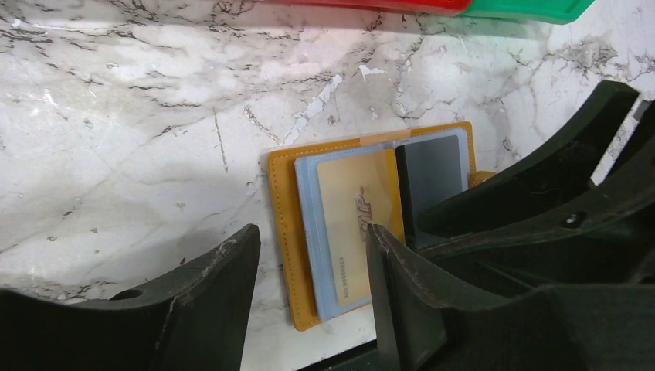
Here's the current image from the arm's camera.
The gold card located at (358, 178) lies at roughly 0.20 metres from the camera.
To center on the gold card located at (358, 178), the arm must translate right.
